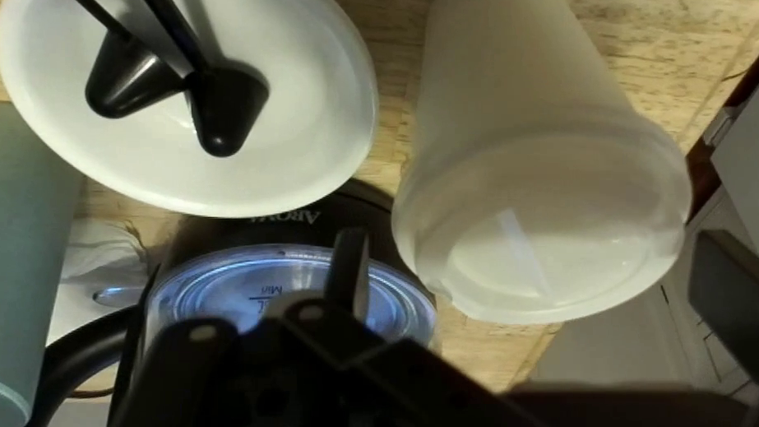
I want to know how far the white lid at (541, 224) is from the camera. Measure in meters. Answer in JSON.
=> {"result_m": 0.145}
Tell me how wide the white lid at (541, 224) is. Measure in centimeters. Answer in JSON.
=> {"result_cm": 7.6}
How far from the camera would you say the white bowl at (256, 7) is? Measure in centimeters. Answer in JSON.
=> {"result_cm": 23.9}
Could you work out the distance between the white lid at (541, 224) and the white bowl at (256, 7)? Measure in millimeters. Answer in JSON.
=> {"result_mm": 155}
